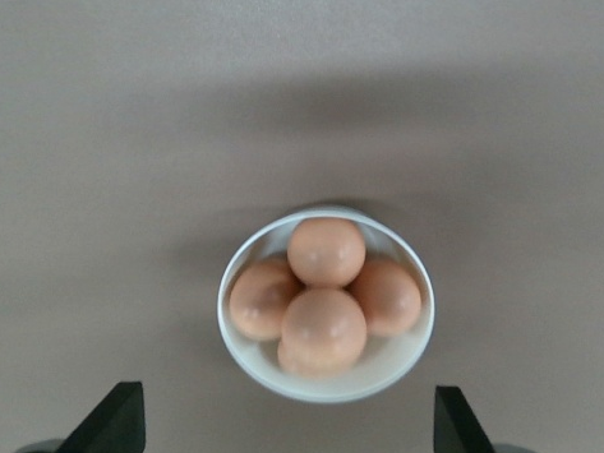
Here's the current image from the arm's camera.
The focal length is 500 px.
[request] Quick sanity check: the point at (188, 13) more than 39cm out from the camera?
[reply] no
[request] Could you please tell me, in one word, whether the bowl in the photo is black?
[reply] White
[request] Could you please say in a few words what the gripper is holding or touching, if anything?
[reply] Nothing; the gripper is empty.
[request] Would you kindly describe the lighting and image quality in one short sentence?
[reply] The lighting is soft and somewhat dim, with faint shadows and a slightly soft, grainy image.
